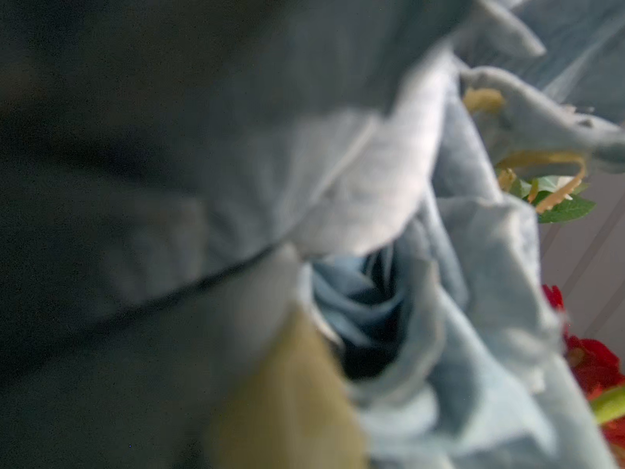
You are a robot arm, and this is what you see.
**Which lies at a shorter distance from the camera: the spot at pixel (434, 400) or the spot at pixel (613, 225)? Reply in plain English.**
Comparing how far the spot at pixel (434, 400) and the spot at pixel (613, 225) are from the camera, the nearer is the spot at pixel (434, 400).

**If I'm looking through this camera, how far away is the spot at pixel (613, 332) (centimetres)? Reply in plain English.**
The distance between the lens and the spot at pixel (613, 332) is 37.9 cm.

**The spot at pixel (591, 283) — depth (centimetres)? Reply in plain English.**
The spot at pixel (591, 283) sits 39.0 cm from the camera.

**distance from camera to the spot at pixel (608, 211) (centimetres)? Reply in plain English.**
Looking through the camera, the spot at pixel (608, 211) is about 36.4 cm away.

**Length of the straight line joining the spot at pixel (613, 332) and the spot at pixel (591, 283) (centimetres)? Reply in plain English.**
The spot at pixel (591, 283) lies at a distance from the spot at pixel (613, 332) of about 7.7 cm.

